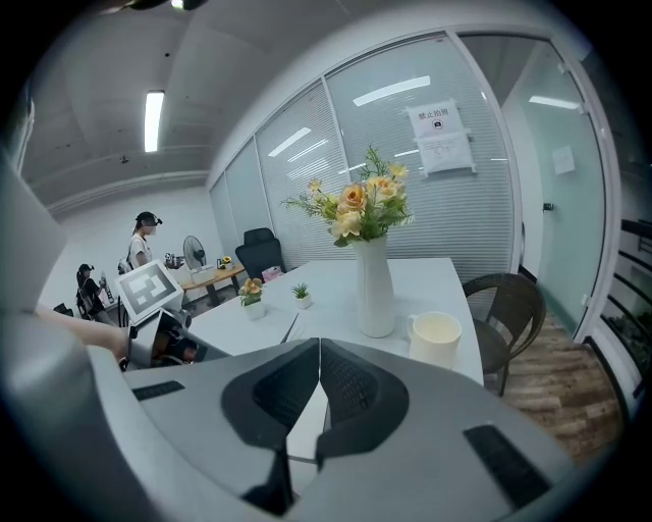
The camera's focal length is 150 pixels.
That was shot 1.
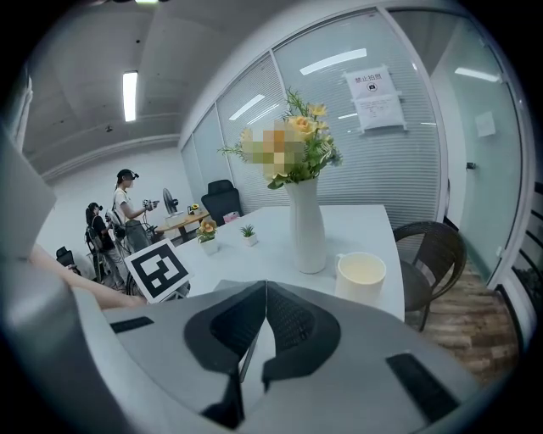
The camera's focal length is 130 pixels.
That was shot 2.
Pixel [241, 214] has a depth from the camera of 67.9 inches.
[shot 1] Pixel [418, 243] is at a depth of 37.0 inches.
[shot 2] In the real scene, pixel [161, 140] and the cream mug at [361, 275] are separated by 158.3 inches, point to point.
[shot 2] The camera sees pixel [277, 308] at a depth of 3.4 inches.
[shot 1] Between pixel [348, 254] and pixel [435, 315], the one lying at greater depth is pixel [348, 254].
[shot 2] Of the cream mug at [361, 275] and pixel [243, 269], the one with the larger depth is pixel [243, 269].
